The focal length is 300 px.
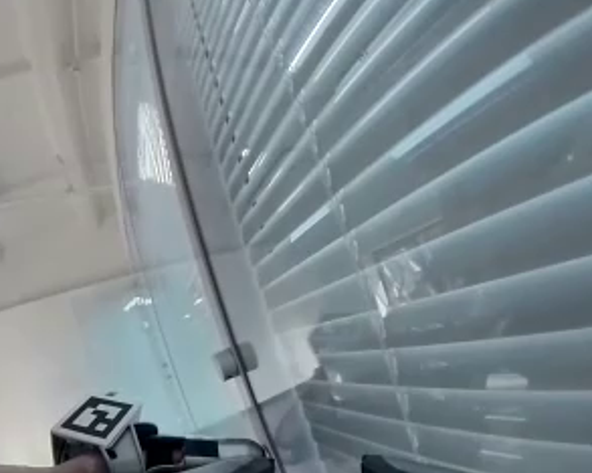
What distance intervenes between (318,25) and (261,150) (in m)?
0.104

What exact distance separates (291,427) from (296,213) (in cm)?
20.3

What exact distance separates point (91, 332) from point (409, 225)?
9.742 feet

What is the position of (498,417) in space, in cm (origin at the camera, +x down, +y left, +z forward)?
(7.2, -8.5, 9.6)

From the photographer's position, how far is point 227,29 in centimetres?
26.2

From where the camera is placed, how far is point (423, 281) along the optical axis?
0.422 feet

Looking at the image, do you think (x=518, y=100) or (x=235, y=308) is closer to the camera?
(x=518, y=100)

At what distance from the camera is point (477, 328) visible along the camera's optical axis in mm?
105

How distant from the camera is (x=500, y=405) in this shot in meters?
0.095

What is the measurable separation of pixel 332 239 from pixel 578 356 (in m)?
0.138

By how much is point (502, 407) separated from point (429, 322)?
49 mm

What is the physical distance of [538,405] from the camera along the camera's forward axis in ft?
0.267

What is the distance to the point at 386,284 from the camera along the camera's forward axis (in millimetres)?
149

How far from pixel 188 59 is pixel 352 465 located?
46.9 cm

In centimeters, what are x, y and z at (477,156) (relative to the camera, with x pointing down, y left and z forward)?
(-3.1, -6.4, 10.1)

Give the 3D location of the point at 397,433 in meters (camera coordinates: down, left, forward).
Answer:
(0.116, -0.060, 0.150)

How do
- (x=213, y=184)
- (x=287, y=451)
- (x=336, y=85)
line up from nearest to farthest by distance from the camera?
(x=336, y=85), (x=287, y=451), (x=213, y=184)

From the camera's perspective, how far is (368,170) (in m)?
0.150

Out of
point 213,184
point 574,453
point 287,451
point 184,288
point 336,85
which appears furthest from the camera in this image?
point 184,288

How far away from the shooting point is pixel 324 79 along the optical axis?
0.168m

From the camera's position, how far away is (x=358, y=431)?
184 mm

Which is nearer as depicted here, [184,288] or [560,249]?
[560,249]

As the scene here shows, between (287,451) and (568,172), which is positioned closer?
(568,172)
